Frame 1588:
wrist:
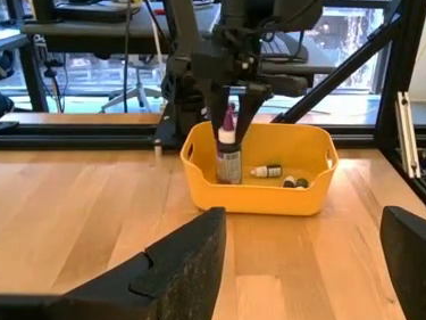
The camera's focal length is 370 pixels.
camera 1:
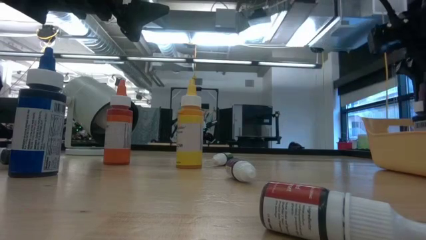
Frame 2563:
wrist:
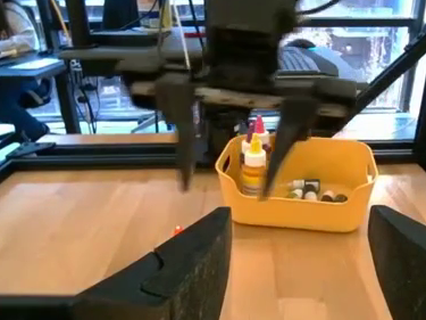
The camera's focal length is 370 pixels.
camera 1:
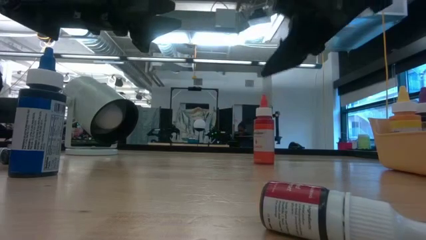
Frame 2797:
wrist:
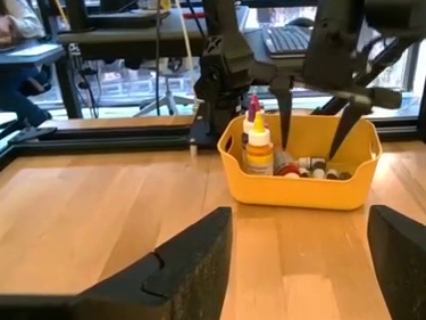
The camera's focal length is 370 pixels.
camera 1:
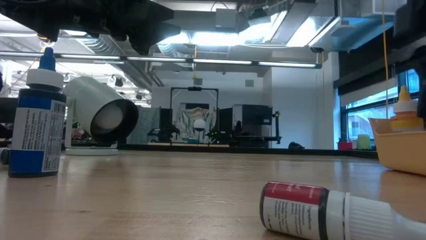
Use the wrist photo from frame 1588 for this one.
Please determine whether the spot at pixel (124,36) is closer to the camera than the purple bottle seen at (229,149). no
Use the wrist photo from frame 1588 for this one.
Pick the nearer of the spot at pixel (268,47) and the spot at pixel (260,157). the spot at pixel (260,157)
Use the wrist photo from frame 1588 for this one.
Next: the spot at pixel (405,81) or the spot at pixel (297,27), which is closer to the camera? the spot at pixel (297,27)
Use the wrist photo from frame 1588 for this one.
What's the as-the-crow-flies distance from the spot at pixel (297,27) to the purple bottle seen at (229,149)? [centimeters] approx. 18.7 cm
